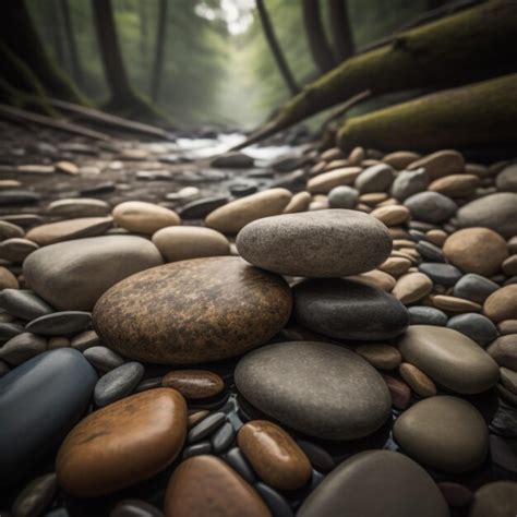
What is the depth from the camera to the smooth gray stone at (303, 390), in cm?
21.2
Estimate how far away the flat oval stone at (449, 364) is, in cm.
23.5
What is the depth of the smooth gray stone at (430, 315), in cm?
28.2
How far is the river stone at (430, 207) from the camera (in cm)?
39.4
